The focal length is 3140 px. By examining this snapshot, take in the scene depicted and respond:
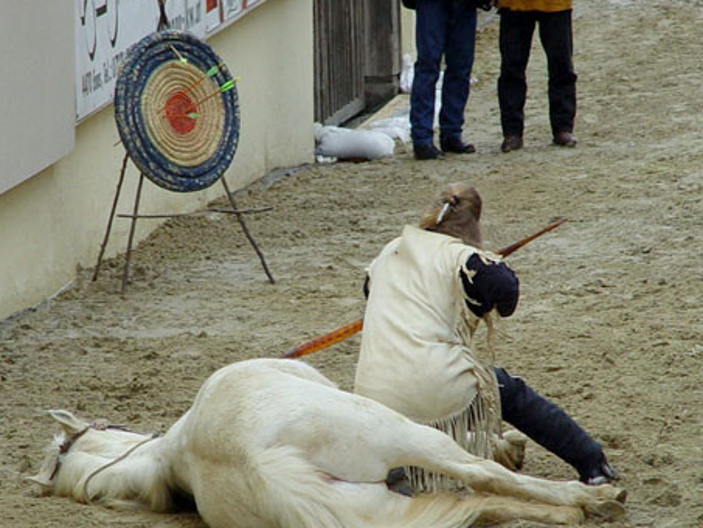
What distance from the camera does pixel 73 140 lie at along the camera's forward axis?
16.9 metres

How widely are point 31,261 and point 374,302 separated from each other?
6234mm

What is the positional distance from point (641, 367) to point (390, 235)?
5878 mm

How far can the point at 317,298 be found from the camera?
53.7ft

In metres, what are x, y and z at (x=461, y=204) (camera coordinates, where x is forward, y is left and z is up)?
(10.47, -0.37, 0.20)

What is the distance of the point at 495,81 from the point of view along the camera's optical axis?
2956 cm

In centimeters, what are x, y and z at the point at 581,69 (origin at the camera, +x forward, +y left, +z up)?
(2896, -211, 179)

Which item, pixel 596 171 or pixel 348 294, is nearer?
pixel 348 294

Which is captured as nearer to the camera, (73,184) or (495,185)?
(73,184)

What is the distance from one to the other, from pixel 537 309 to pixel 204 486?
6210 mm

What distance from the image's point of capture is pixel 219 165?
17.3 metres

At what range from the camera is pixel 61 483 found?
10586mm

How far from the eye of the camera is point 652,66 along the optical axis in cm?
2845

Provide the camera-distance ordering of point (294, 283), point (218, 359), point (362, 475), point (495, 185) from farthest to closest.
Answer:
point (495, 185)
point (294, 283)
point (218, 359)
point (362, 475)

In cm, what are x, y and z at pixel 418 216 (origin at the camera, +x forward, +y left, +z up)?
(2006, -43, 30)

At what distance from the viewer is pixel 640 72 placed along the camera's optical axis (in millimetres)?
28155

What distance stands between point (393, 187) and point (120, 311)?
5876 millimetres

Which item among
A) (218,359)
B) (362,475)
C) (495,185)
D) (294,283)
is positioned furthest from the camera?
(495,185)

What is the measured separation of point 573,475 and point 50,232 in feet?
21.1

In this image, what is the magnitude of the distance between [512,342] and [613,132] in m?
9.73

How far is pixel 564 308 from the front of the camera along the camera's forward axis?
15.5 metres

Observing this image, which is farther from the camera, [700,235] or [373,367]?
[700,235]

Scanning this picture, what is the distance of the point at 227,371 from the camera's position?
9.65 meters
